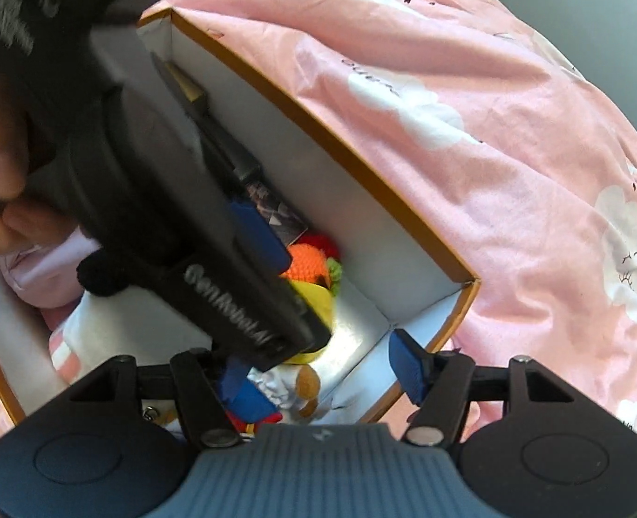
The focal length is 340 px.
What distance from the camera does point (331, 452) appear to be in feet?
0.171

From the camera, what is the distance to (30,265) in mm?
169

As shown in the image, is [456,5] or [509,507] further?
[456,5]

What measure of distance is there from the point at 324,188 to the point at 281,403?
13.3 centimetres

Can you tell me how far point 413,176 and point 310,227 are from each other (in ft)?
0.355

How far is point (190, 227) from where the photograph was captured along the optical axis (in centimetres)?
6.9

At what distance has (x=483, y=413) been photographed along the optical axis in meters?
0.237

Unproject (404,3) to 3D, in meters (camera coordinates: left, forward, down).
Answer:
(-0.130, 0.414, -0.387)

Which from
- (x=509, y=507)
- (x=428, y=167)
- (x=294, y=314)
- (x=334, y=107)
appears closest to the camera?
(x=509, y=507)

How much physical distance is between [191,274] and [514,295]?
0.871ft

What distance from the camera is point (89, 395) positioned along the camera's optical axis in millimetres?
64

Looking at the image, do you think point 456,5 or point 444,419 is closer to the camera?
point 444,419

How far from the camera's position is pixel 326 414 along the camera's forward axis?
0.614ft

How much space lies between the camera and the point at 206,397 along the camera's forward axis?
2.83 inches

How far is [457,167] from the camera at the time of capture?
279 millimetres

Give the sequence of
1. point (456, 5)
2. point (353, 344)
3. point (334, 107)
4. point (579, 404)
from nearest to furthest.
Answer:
point (579, 404) → point (353, 344) → point (334, 107) → point (456, 5)

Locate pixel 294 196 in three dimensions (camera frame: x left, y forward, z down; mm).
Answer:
(18, 254, -46)

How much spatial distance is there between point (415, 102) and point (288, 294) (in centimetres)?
28.6

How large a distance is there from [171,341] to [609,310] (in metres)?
0.447

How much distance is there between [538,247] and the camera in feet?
0.848

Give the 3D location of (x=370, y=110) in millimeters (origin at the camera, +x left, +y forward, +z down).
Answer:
(-48, 299, -136)

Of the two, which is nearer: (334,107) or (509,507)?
(509,507)

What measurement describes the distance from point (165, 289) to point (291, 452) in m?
0.046
